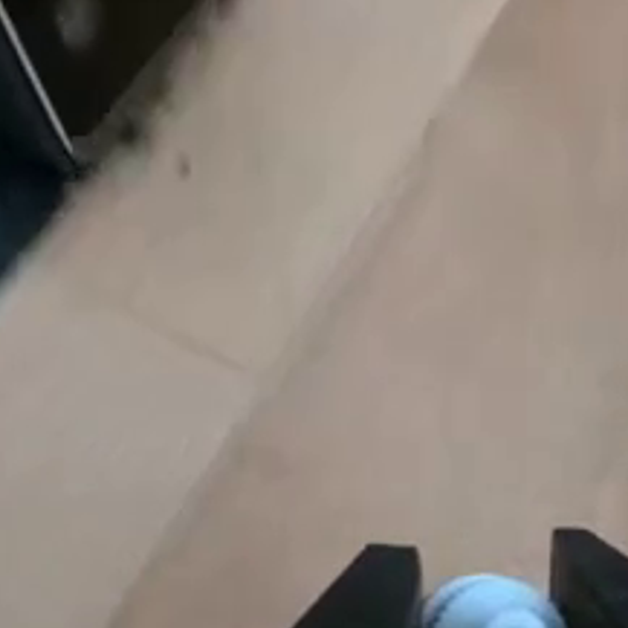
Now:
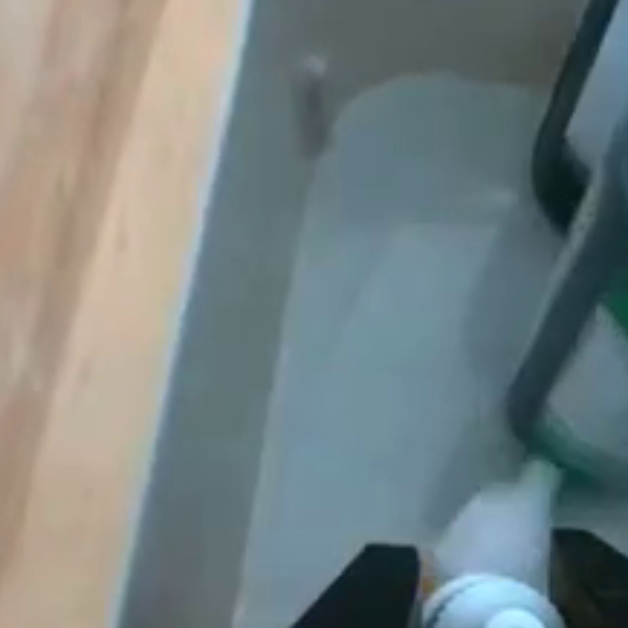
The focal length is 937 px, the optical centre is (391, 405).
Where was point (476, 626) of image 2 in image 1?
moved
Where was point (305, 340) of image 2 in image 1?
out of view
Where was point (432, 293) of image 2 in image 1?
out of view
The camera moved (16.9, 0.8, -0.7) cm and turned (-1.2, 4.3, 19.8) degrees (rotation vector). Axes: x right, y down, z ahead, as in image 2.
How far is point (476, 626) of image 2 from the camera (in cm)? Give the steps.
Same point in image 1: it moved, so can't triangulate
Depth by eye ≈ 8.7 cm
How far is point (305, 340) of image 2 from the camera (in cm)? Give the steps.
Same point in image 1: out of view, so can't triangulate
Depth by eye ≈ 16.5 cm
